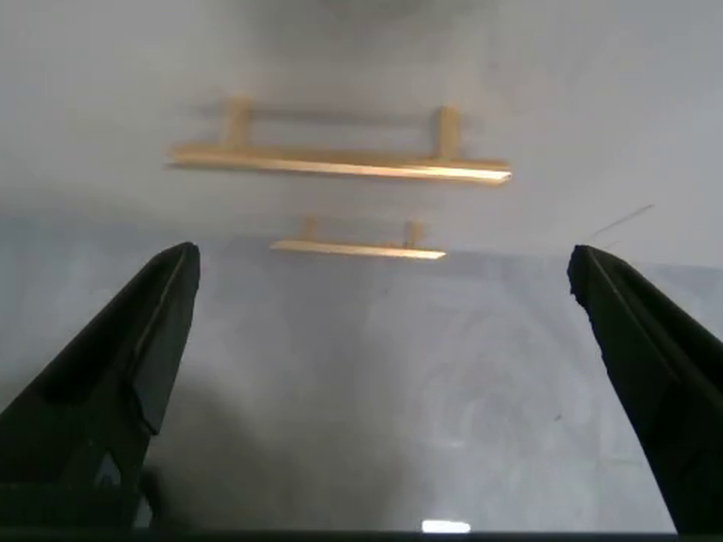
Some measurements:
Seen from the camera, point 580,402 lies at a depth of 22.8 inches.
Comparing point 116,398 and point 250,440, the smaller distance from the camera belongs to point 116,398.
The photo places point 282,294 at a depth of 23.8 inches.
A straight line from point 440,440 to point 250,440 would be 9.0 inches long.
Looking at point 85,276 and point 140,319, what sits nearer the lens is point 140,319.
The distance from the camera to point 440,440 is 23.1 inches.
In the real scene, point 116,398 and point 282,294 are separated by 20.5 inches, point to point.
